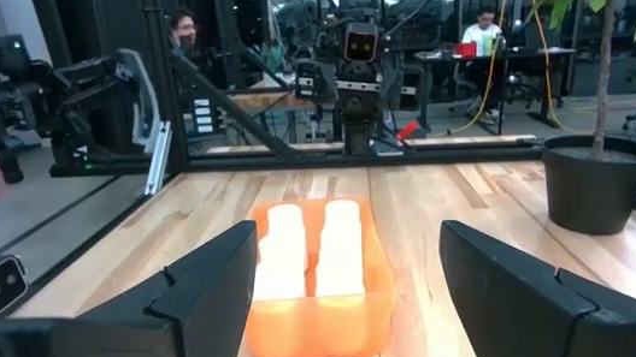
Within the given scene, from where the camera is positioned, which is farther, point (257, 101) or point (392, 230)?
point (257, 101)

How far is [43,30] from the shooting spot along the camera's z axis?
11.602 feet

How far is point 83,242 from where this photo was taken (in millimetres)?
541

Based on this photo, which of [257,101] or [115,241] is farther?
[257,101]

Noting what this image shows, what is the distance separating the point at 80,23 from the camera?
11.315 feet

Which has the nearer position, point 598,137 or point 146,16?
point 598,137

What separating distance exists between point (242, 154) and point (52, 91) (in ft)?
1.252

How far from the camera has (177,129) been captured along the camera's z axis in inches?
30.41

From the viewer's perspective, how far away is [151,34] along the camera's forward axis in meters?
0.700

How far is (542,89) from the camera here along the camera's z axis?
3741 millimetres

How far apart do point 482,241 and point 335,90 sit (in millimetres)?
497

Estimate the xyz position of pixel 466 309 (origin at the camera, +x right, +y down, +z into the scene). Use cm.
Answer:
(3.6, 3.1, 9.3)

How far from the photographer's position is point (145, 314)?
0.188 feet

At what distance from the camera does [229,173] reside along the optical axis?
30.72 inches

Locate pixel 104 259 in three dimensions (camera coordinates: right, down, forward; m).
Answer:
(-0.267, 0.101, 0.488)

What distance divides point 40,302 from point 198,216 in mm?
225

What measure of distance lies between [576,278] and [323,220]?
0.377 meters

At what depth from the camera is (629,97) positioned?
415.5 centimetres

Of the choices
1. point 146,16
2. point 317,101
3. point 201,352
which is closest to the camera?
point 201,352

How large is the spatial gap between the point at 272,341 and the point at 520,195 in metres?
0.470

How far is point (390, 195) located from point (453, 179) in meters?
0.128

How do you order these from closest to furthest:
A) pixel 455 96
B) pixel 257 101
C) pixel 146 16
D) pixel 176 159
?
pixel 146 16 → pixel 176 159 → pixel 257 101 → pixel 455 96

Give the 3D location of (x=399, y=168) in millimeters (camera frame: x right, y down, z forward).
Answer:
(155, -18, 745)
